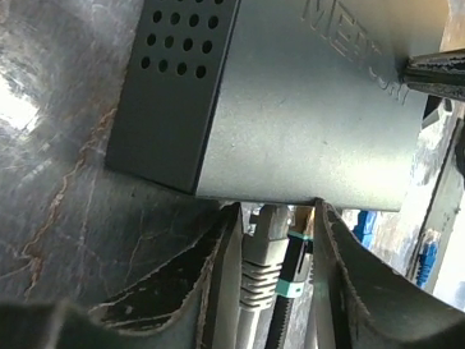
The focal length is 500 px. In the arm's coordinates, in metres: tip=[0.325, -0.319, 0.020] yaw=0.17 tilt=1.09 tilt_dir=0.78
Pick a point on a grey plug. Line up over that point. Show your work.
Grey plug: pixel (266, 252)
Where the gripper would land: (276, 214)
Offset right in the image ~ -0.008 m
Offset up in the image ~ -0.008 m
Image right, in the arm's axes = (cos(yaw), sin(yaw)) = (cos(0.17), sin(0.17)) = (0.986, 0.169)
Image up, in the arm's axes = (-sin(yaw), cos(yaw)) = (-0.169, 0.986)
Move = offset right * image right + offset up * image up = -0.008 * (0.986, 0.169) + (-0.008) * (-0.169, 0.986) = (-0.007, -0.009) m
Goal = tip + move = (0.325, -0.319) + (-0.007, -0.009) = (0.318, -0.328) m
Length of the move = sqrt((-0.007)**2 + (-0.009)**2) = 0.011 m
Already lined up (within 0.02 m)? 0.011 < 0.02, so yes
